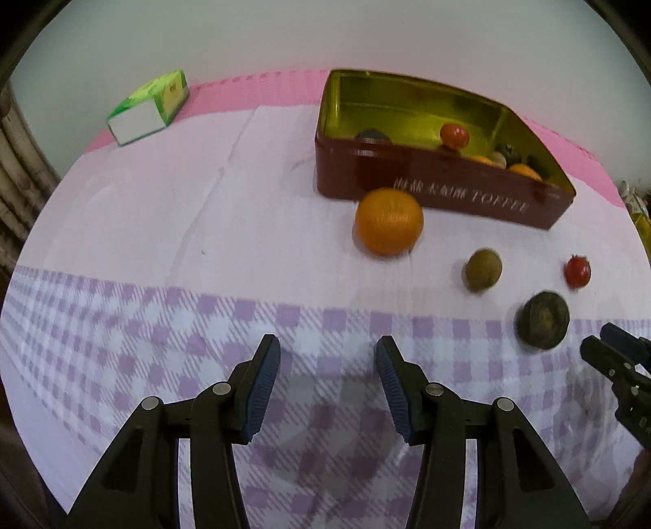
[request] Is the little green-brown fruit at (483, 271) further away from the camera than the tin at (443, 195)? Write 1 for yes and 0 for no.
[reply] 0
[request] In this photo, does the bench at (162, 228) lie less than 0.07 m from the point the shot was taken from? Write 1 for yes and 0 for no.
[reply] 0
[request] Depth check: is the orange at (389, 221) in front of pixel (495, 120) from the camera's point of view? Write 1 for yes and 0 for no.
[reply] 1
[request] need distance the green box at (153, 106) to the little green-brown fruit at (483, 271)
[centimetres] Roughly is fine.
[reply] It's about 40 cm.
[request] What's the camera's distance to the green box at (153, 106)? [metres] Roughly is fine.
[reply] Roughly 0.21 m from the viewpoint.
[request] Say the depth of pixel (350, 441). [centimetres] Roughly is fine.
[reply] Roughly 10 cm.
